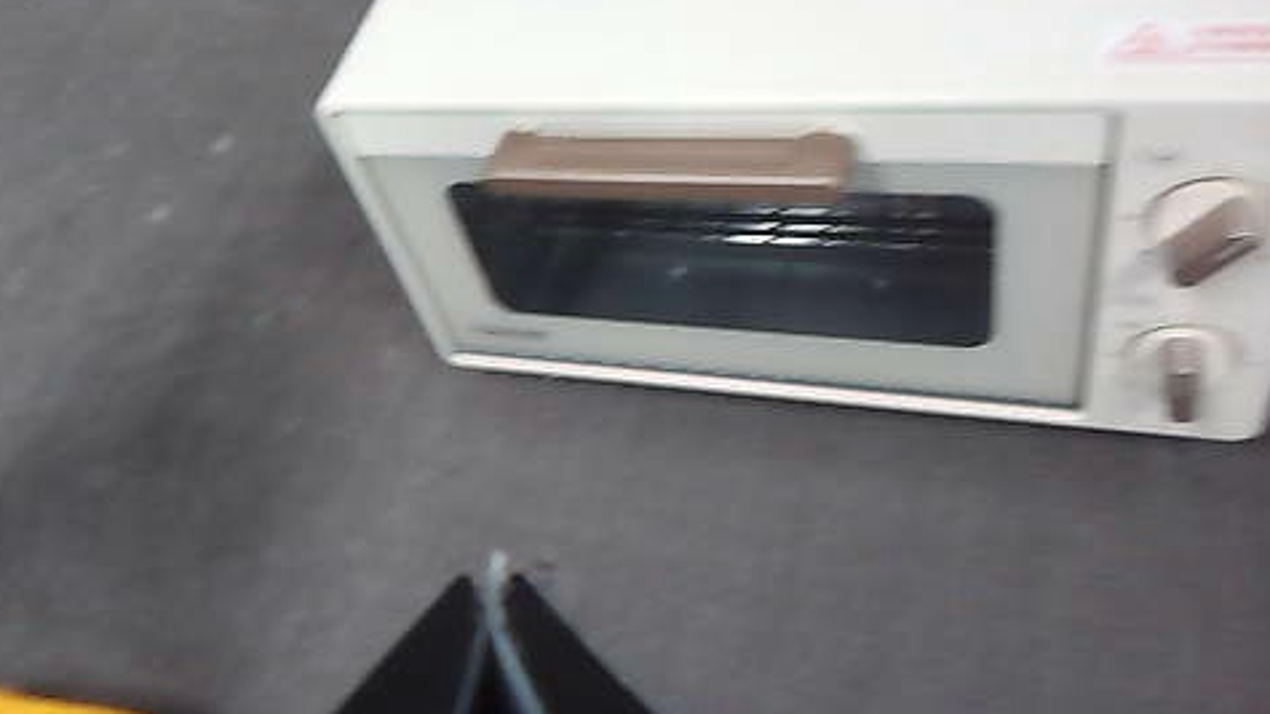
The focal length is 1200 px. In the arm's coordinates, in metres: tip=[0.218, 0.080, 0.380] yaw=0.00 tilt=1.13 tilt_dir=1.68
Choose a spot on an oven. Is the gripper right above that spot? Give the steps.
Oven: pixel (835, 94)
Going straight down, the gripper lands: below the picture
Offset right in the picture: about 0.085 m
Offset up in the picture: about 0.279 m
Picture right, in the arm's axes = (cos(yaw), sin(yaw)) = (cos(0.00), sin(0.00)) = (1.000, 0.000)
Picture up, in the arm's axes = (-sin(yaw), cos(yaw)) = (0.000, 1.000)
Move = offset right * picture right + offset up * picture up = 0.085 * (1.000, 0.000) + 0.279 * (0.000, 1.000) = (0.085, 0.279) m
New position = tip + move = (0.218, 0.080) + (0.085, 0.279) = (0.303, 0.359) m
Length of the move = sqrt(0.085^2 + 0.279^2) = 0.292 m
Lined up (within 0.02 m)? 0.292 >= 0.02, so no
